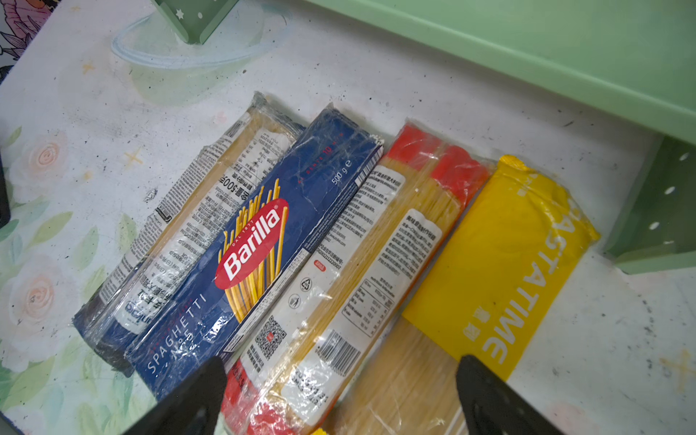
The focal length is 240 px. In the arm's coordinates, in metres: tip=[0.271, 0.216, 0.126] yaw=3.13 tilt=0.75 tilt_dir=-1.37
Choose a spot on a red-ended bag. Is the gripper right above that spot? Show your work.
Red-ended bag: pixel (358, 271)
Going straight down, the gripper lands at: (361, 337)
Offset right in the image ≈ -0.002 m
Offset up in the image ≈ 0.044 m
Image right, in the arm's axes = (cos(yaw), sin(yaw)) = (cos(3.13), sin(3.13)) = (-1.000, 0.012)
Image up, in the arm's axes = (-sin(yaw), cos(yaw)) = (-0.012, -1.000)
Move = offset right × image right + offset up × image up = -0.002 × (-1.000, 0.012) + 0.044 × (-0.012, -1.000) = (0.001, -0.044) m
New position = tip + move = (0.271, 0.216) + (0.001, -0.044) = (0.272, 0.172) m
Length of the move = √(0.001² + (-0.044)²) = 0.044 m
Lined up (within 0.02 m)? 0.044 ≥ 0.02, so no
